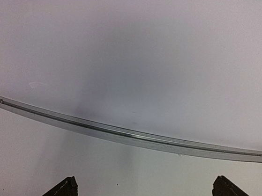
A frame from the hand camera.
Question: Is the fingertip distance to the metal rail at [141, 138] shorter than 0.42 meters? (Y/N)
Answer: Y

